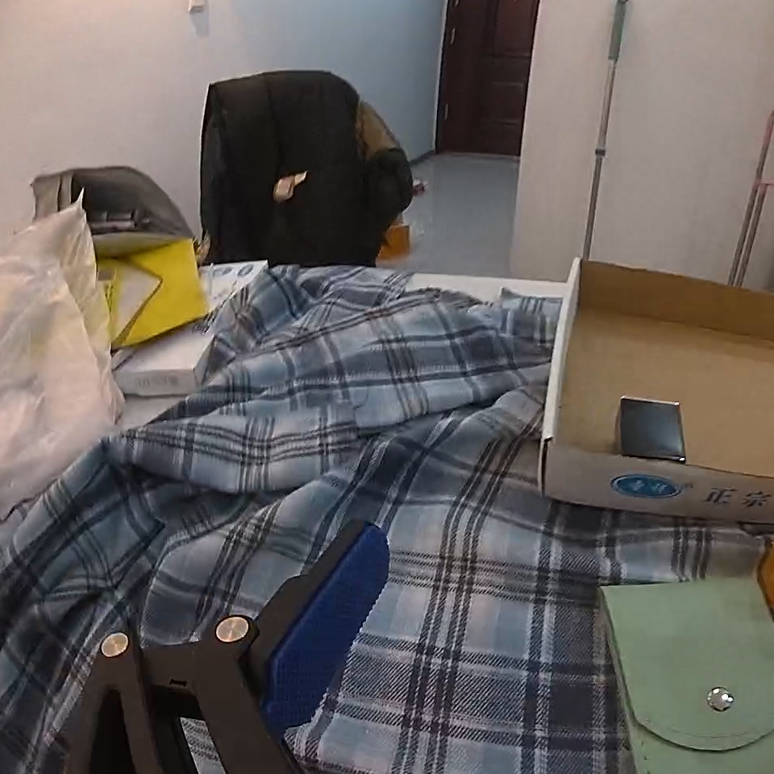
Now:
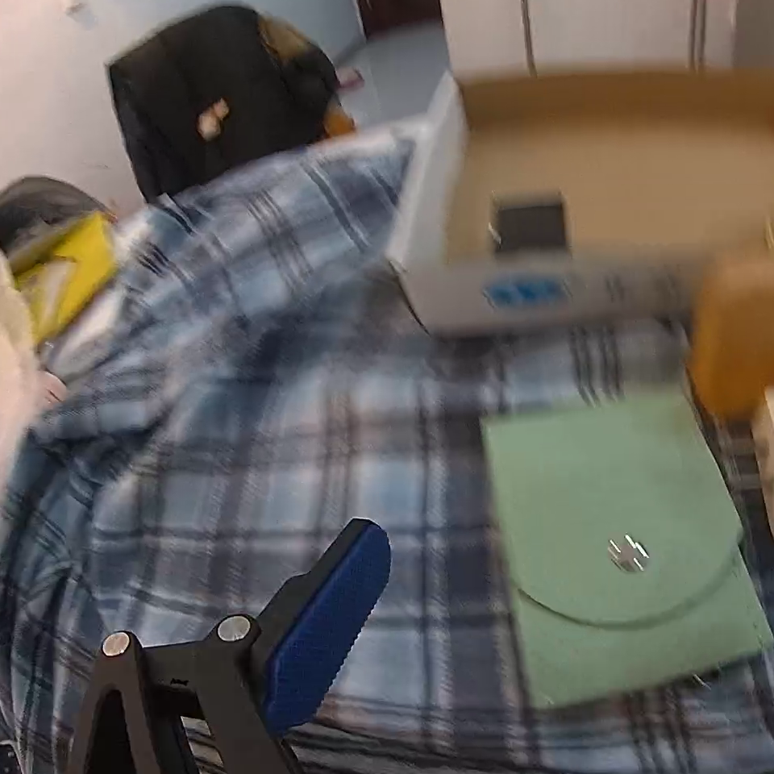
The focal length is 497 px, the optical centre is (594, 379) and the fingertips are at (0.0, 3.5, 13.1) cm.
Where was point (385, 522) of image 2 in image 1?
[498, 652]
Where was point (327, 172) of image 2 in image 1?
[452, 314]
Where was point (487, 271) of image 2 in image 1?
[619, 463]
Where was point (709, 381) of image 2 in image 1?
out of view
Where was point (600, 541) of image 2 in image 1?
[695, 687]
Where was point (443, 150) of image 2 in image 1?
[566, 331]
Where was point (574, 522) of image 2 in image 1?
[676, 672]
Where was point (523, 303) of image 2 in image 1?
[640, 492]
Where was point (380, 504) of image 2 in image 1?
[495, 636]
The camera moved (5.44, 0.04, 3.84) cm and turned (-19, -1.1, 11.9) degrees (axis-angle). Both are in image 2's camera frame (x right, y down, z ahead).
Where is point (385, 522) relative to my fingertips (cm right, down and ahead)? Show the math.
In image 1: (498, 652)
Lens distortion: too large to triangulate
Depth ≈ 15.5 cm
Right of the camera ≈ -7.2 cm
Down from the camera ≈ 4.9 cm
From the fingertips = (right, down, depth) - fingertips = (-7.2, 4.9, 15.5) - (0.0, 3.5, 13.1) = (-7.2, 1.4, 2.4) cm
Between the fingers? no
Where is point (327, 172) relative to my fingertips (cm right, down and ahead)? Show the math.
In image 1: (452, 314)
Lens distortion: too large to triangulate
Depth ≈ 24.9 cm
Right of the camera ≈ -16.1 cm
Down from the camera ≈ -12.5 cm
From the fingertips = (right, down, depth) - fingertips = (-16.1, -12.5, 24.9) - (0.0, 3.5, 13.1) = (-16.1, -16.0, 11.8) cm
Between the fingers? no
